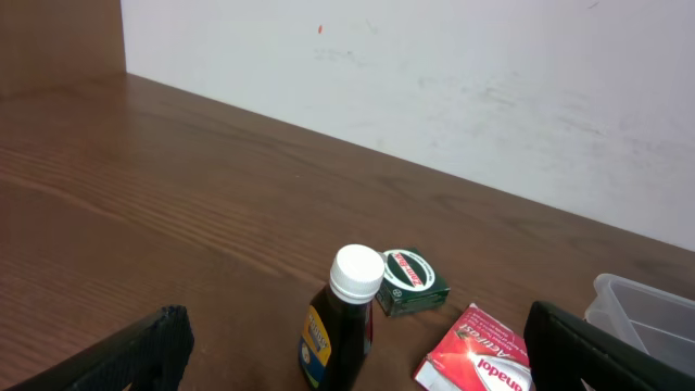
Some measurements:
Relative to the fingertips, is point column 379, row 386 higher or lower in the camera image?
Lower.
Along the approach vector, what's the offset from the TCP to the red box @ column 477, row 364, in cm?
10.4 centimetres.
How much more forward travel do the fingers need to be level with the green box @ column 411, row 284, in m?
0.182 metres.
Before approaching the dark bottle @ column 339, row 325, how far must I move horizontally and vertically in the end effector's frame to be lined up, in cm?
0.6 centimetres to the left, then 8.5 centimetres down.
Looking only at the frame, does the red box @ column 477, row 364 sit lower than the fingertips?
Yes.
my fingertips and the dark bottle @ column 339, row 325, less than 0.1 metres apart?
No.
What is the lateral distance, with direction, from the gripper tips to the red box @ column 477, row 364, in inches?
3.7 inches to the right.
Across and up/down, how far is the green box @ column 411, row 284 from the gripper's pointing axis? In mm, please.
56 millimetres to the right, then 140 millimetres down.
